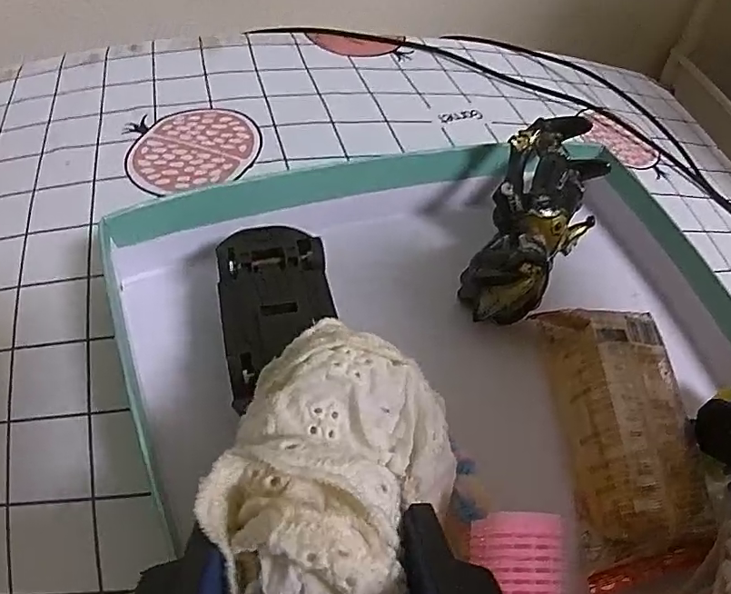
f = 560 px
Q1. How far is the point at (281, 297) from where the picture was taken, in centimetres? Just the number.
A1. 16.4

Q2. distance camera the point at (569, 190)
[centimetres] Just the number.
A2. 21.4

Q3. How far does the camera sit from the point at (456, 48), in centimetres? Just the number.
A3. 35.5

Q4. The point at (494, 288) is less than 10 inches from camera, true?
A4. yes

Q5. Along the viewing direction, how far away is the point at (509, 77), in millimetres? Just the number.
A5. 335

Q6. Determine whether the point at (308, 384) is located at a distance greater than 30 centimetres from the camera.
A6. no

